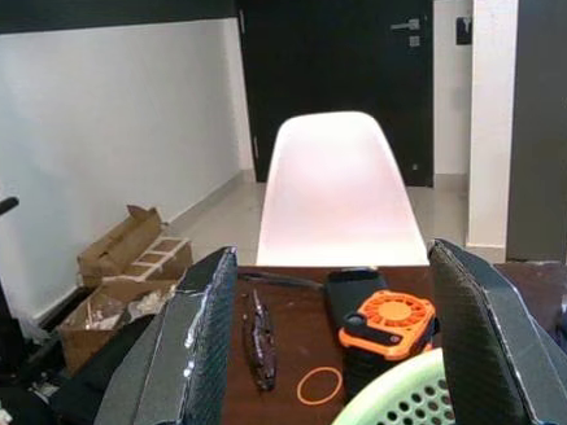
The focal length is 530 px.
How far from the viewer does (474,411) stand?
0.276ft

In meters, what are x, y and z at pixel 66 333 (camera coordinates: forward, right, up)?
(1.525, -0.609, -0.340)

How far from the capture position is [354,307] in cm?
56.2

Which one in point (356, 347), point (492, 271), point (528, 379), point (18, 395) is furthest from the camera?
point (18, 395)

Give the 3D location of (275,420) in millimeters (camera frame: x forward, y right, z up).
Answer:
(452, -6, -173)

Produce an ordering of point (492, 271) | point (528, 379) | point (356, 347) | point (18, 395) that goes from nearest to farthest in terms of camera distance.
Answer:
point (528, 379) < point (492, 271) < point (356, 347) < point (18, 395)

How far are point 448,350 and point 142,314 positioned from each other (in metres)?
1.56

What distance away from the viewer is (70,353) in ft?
5.04

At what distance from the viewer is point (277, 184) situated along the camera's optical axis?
1.20 m

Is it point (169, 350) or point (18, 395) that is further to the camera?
point (18, 395)

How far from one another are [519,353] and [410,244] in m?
1.13

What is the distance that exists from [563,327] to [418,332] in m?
0.11

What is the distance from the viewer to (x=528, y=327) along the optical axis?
79 millimetres

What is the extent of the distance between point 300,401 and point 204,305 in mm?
416

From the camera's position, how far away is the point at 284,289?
25.07 inches

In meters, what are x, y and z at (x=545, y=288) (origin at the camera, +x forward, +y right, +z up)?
(0.576, 0.287, -0.082)

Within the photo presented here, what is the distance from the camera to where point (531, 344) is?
0.08m

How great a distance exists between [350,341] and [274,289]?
0.723 feet

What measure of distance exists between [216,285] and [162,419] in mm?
28

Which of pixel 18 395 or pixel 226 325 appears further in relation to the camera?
pixel 18 395

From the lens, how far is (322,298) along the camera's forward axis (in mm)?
619

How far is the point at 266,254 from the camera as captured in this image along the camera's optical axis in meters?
1.17

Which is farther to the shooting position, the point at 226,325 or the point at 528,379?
the point at 226,325
